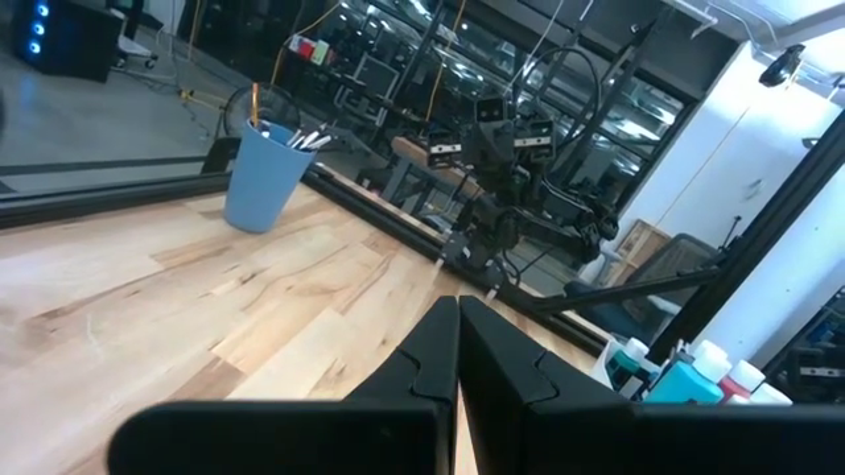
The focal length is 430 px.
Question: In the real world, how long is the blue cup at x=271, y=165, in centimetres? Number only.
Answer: 13.7

